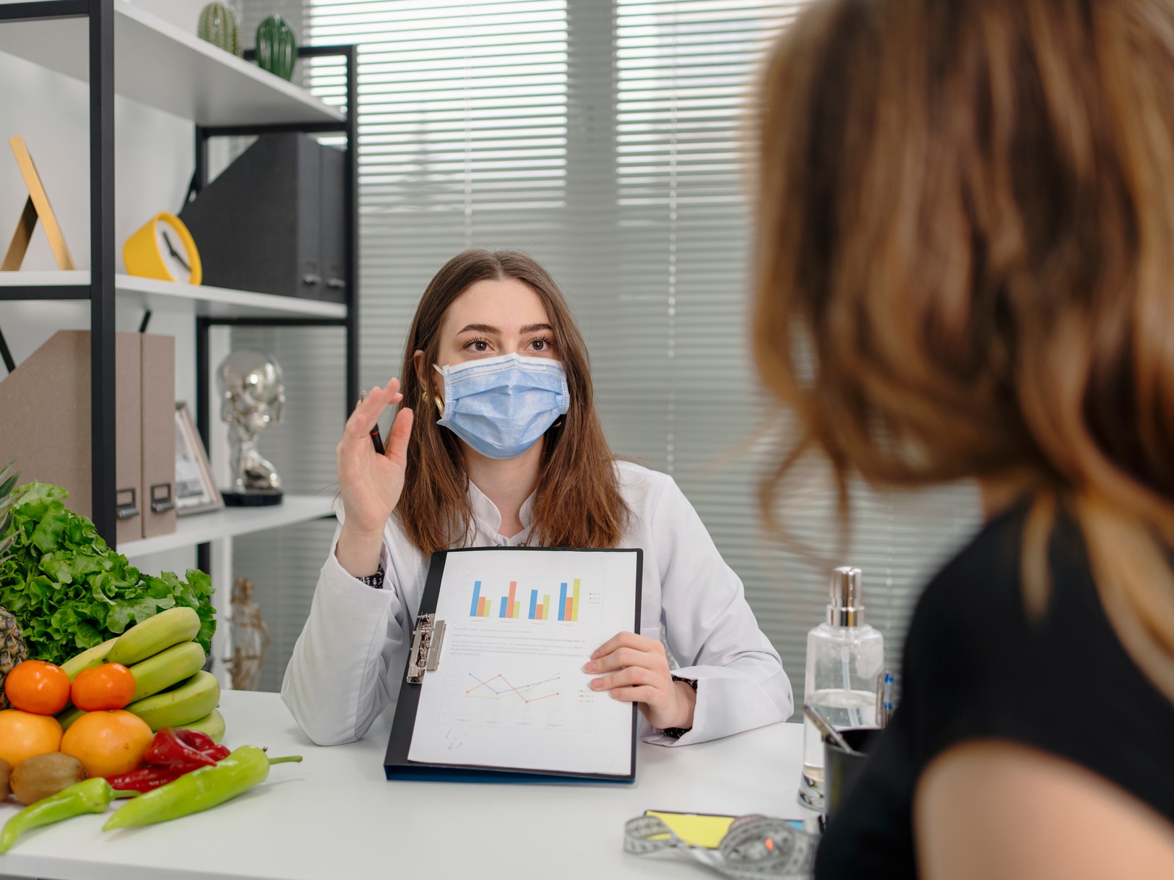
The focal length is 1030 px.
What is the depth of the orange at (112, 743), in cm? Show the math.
Edge pixels: (60, 743), (151, 743)
True size: about 10.8 cm
Apparent size = 151 - 60 = 91 px
Depth = focal length * true size / apparent size = 1030 * 10.8 / 91 = 122.2 cm
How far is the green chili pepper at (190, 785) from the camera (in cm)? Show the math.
Edge pixels: (102, 830), (265, 752)
True size: about 20.5 cm
Apparent size = sqrt((265 - 102)^2 + (830 - 752)^2) = 181 px
Depth = focal length * true size / apparent size = 1030 * 20.5 / 181 = 116.7 cm
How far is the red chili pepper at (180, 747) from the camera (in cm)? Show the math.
Edge pixels: (151, 742), (225, 757)
True size: about 9.0 cm
Apparent size = sqrt((225 - 151)^2 + (757 - 742)^2) = 76 px
Depth = focal length * true size / apparent size = 1030 * 9.0 / 76 = 122.0 cm
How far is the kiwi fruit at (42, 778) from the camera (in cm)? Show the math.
Edge pixels: (11, 791), (80, 761)
True size: about 8.5 cm
Apparent size = sqrt((80 - 11)^2 + (791 - 761)^2) = 75 px
Depth = focal length * true size / apparent size = 1030 * 8.5 / 75 = 116.7 cm
